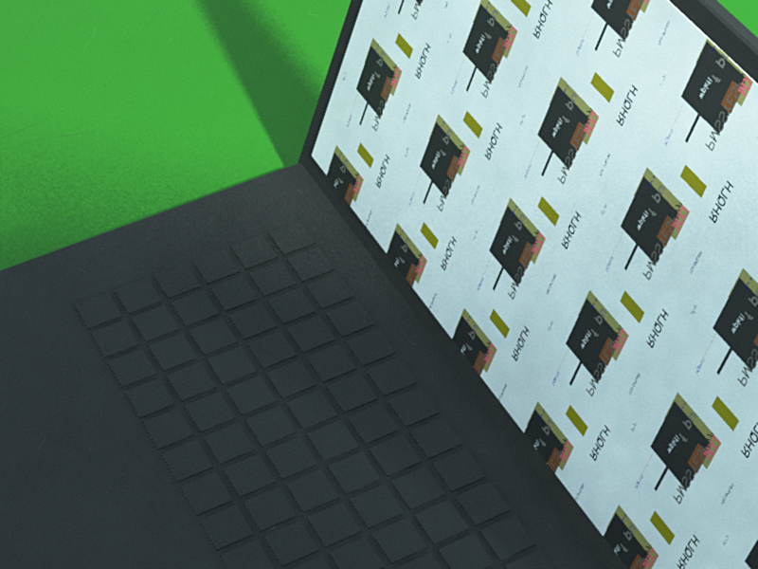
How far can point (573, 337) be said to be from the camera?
700 millimetres

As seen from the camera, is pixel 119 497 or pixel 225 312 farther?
pixel 225 312

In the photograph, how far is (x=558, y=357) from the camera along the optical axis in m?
0.71

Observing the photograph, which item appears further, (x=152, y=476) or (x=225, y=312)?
(x=225, y=312)

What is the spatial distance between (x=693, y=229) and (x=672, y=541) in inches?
4.59

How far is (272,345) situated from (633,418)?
6.90 inches

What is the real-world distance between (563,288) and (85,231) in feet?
0.83

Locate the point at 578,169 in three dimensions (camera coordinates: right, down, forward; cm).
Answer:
(7.6, -4.4, 68.8)

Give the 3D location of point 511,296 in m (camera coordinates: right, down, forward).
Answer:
(0.054, 0.005, 0.731)

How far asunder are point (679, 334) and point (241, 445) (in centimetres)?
19.3

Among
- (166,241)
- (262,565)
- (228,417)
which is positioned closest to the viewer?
(262,565)

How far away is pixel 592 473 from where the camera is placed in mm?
699

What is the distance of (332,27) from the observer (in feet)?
3.11

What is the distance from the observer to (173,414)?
29.51 inches

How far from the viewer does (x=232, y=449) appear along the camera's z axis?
0.74 meters

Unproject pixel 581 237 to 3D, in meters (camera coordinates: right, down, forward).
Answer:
(0.078, -0.018, 0.691)

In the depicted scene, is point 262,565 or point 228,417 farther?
point 228,417

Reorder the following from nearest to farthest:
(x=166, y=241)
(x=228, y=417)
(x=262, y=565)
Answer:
(x=262, y=565), (x=228, y=417), (x=166, y=241)

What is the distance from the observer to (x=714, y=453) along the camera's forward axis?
2.102 ft

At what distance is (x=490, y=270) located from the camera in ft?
2.43

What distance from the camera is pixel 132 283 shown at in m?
0.80

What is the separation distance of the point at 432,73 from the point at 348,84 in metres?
0.07

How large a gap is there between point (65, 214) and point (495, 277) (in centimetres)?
22.8
